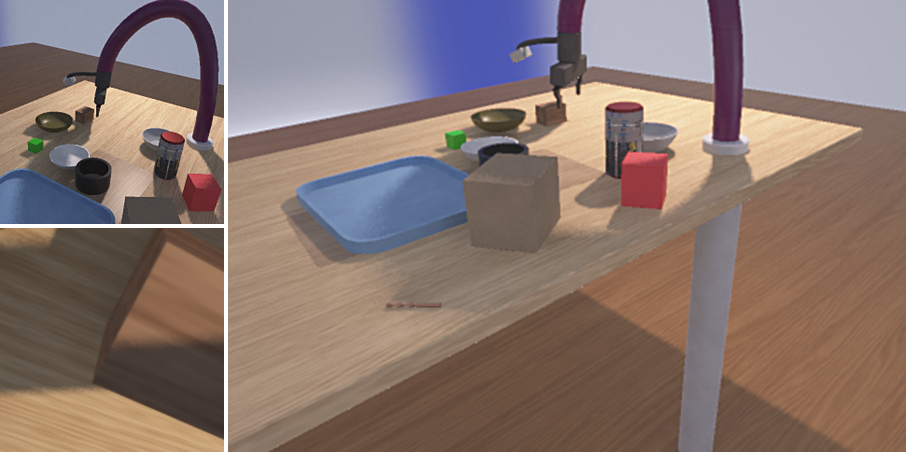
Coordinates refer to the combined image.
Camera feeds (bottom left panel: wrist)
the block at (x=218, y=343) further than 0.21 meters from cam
no

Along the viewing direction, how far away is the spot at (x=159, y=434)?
0.178 meters

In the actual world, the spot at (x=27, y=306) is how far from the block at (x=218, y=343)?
0.077 meters

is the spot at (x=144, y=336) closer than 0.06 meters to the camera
no

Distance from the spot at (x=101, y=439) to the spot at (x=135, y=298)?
0.089 meters

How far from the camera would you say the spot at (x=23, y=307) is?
0.159 meters

